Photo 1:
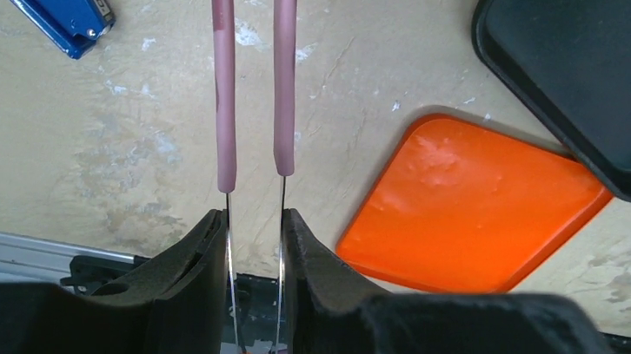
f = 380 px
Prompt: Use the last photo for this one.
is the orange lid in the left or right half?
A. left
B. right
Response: B.

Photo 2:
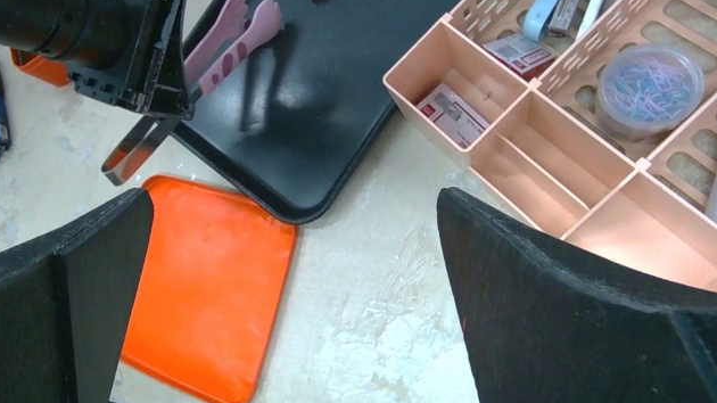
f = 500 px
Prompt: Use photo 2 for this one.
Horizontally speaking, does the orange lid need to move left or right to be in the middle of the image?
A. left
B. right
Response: B.

